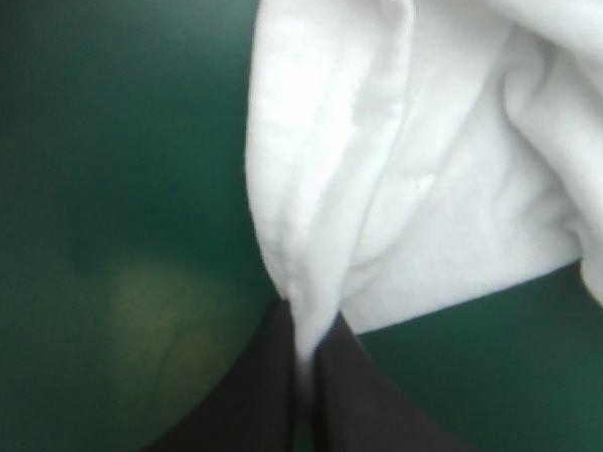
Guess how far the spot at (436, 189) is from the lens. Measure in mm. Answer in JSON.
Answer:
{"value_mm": 108}
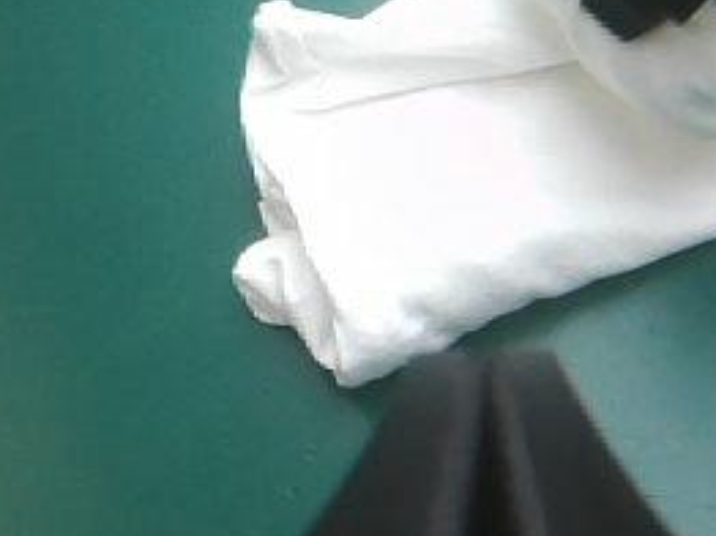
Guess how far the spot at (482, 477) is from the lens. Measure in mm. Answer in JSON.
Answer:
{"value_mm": 97}
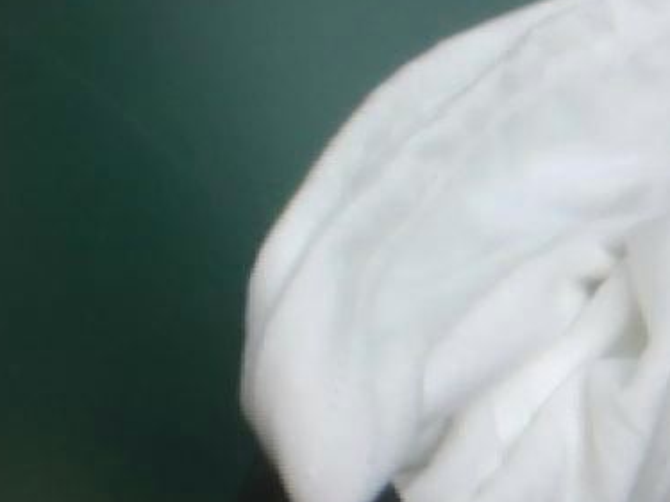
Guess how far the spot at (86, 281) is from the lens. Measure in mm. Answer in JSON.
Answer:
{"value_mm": 293}
